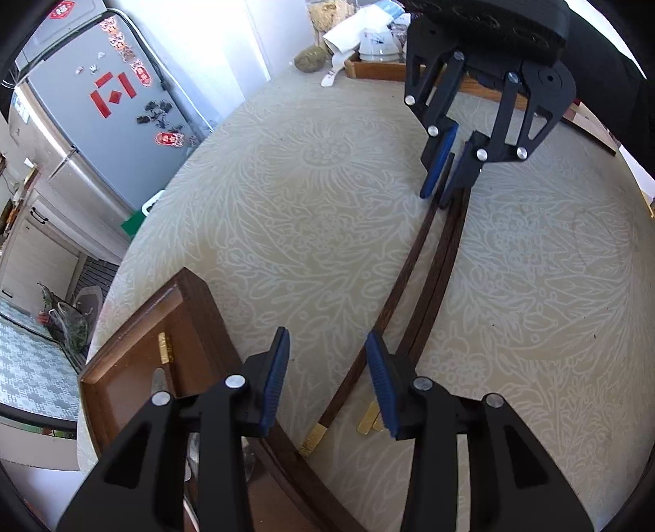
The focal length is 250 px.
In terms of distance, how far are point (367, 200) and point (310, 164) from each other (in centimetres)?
6.8

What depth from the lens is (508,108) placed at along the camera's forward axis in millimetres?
97

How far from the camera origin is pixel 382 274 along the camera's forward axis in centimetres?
15.1

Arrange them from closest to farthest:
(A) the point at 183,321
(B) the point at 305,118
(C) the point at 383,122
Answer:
(A) the point at 183,321, (C) the point at 383,122, (B) the point at 305,118

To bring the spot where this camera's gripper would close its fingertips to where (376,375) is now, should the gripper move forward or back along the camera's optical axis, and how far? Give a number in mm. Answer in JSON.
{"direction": "back", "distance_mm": 36}

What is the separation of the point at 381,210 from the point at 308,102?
0.204 metres

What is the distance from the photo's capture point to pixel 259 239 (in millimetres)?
182

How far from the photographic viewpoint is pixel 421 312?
133 mm

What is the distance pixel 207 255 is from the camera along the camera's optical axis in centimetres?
18.7

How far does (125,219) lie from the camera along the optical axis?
54.4cm

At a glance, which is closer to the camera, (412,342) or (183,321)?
(412,342)

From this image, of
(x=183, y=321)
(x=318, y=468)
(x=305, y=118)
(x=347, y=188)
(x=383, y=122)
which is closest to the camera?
(x=318, y=468)

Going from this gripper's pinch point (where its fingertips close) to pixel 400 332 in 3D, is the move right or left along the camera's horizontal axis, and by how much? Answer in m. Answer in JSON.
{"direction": "right", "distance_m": 0.042}

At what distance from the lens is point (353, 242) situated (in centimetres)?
16.5

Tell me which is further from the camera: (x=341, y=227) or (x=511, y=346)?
(x=341, y=227)

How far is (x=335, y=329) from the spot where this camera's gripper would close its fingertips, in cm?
1.4

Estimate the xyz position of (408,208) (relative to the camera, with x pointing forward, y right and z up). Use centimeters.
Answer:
(16.8, 5.9, 4.4)

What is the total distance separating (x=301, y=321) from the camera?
5.85 inches

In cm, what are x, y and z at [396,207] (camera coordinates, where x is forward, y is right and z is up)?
(17.1, 5.1, 4.5)

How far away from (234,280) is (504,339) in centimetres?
18.2

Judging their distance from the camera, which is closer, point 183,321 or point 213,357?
point 213,357

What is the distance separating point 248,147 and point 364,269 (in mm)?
195

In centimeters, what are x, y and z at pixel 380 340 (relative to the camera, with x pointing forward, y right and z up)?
(10.8, 2.5, -3.1)

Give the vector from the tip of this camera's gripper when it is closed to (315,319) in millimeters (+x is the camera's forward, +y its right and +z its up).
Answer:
(17, -6, 6)

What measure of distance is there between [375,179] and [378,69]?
21.9 centimetres

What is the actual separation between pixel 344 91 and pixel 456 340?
1.028 ft

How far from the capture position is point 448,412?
0.201 ft
